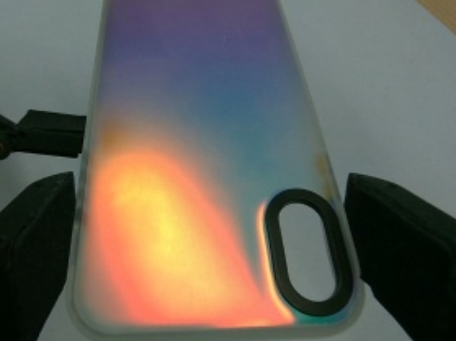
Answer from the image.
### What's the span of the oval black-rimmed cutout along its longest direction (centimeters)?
approximately 2.8 centimeters

